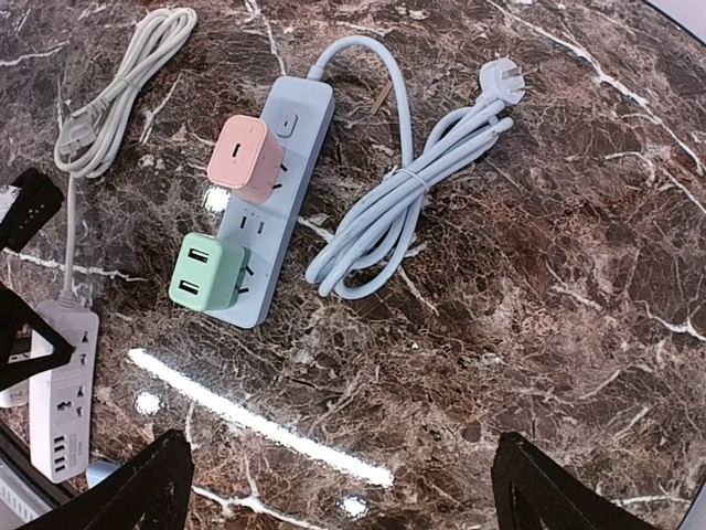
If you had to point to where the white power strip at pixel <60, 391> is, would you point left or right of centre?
Left
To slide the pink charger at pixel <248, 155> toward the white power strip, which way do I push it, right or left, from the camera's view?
Left
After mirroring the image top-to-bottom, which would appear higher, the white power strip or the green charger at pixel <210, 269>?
The white power strip
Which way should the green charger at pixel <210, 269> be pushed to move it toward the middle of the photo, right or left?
Right
